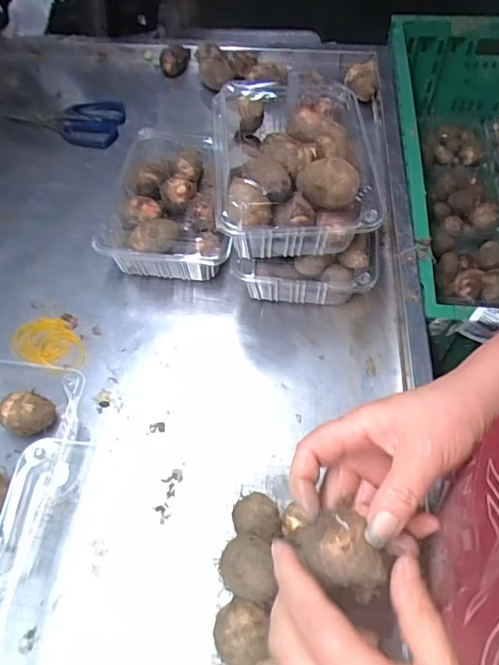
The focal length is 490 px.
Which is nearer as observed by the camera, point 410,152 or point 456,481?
point 456,481

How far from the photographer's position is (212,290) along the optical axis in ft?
1.64

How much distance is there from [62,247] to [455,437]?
0.43 meters

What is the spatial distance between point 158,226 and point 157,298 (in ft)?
0.26

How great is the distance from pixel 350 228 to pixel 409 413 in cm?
16.8

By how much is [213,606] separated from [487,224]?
640 millimetres

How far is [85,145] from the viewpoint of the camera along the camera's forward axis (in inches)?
23.61

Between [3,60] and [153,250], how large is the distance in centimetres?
45.1

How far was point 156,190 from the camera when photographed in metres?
0.49

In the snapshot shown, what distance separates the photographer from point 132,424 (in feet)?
1.40

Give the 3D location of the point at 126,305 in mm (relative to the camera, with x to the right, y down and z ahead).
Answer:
(-123, -27, 492)

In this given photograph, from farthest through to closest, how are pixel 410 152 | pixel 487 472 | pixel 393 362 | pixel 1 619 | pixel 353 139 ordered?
pixel 410 152, pixel 393 362, pixel 353 139, pixel 1 619, pixel 487 472

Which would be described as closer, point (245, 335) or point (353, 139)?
point (353, 139)

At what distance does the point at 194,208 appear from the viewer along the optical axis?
47.0cm

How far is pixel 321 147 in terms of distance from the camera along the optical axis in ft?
1.35

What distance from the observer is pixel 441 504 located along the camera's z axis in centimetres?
29.5

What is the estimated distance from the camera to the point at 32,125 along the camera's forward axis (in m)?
0.62

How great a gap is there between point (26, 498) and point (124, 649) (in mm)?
128

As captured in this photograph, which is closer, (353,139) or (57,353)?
(353,139)

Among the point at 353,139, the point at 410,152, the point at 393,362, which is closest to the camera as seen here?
the point at 353,139

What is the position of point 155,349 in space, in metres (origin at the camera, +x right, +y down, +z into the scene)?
(-0.089, 0.016, 0.466)

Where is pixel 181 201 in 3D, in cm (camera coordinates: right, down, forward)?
(-6.7, -12.8, 48.1)

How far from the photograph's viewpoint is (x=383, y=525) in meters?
0.26
